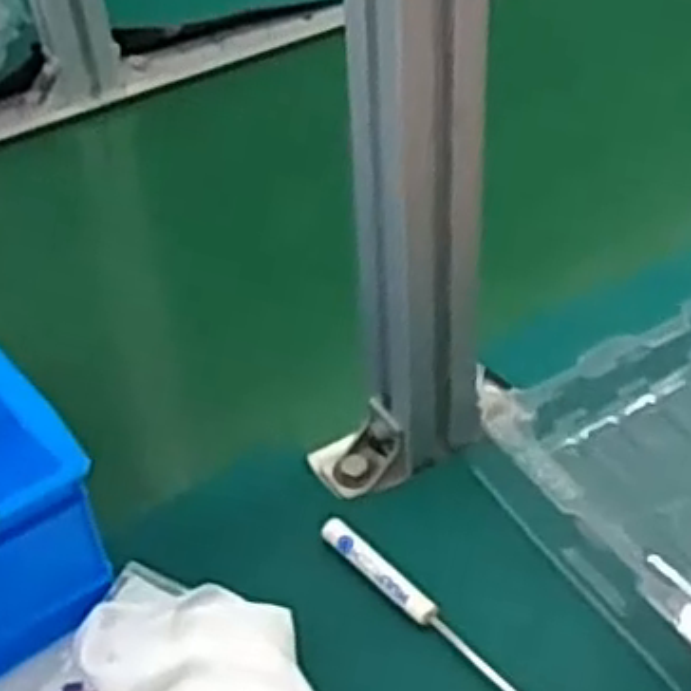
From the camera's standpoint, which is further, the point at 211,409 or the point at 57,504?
the point at 211,409

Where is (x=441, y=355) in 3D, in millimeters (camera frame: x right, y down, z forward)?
(44, 5, 558)

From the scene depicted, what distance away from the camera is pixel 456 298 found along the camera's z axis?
21.39 inches

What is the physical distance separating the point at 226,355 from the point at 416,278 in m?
0.511

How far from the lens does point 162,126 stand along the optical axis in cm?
94.5

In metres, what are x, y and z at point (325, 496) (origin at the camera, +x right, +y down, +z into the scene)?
(-0.010, 0.072, 0.585)

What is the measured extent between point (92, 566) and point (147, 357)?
0.491m

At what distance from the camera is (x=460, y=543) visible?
56.3cm

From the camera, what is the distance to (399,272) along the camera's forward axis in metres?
0.528

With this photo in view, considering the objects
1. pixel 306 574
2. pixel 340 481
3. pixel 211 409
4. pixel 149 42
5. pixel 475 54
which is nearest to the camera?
pixel 475 54

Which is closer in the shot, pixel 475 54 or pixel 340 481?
pixel 475 54

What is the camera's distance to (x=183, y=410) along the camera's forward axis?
1.024 m

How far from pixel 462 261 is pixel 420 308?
1.07 inches

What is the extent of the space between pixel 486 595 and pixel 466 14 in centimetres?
24.6

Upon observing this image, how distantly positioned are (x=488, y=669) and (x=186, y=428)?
0.554m

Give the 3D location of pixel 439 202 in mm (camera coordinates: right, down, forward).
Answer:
(39, -58, 508)

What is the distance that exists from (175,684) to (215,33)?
57.1 centimetres

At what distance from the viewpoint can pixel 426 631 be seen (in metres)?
0.526

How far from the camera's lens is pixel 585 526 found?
544 mm

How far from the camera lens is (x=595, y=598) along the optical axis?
0.528 metres

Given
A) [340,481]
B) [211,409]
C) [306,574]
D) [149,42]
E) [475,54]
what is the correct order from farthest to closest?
[211,409]
[149,42]
[340,481]
[306,574]
[475,54]

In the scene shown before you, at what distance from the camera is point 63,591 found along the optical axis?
51.9 cm

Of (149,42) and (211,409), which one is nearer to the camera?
(149,42)
